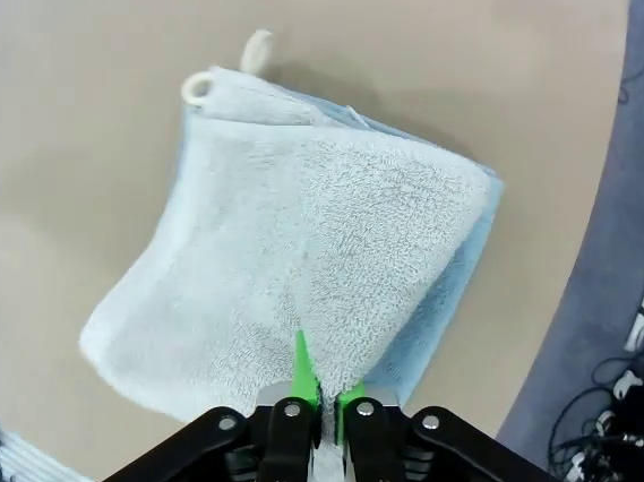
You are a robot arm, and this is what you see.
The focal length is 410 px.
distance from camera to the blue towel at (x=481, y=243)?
It's roughly 20.9 cm from the lens.
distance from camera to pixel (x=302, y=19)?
It's roughly 22.0 cm from the lens.
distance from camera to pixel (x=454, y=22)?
It's roughly 21.1 cm from the lens.
